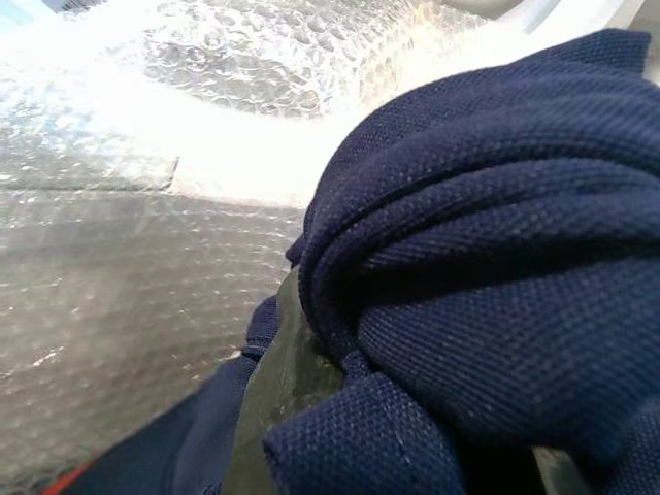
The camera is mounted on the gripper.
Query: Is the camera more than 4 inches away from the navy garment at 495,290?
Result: no
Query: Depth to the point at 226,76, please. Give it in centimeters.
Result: 15.9
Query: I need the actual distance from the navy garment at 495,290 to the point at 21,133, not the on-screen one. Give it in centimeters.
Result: 15.7
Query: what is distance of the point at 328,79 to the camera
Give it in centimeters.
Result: 17.2
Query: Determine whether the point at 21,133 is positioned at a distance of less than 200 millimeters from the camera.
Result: yes
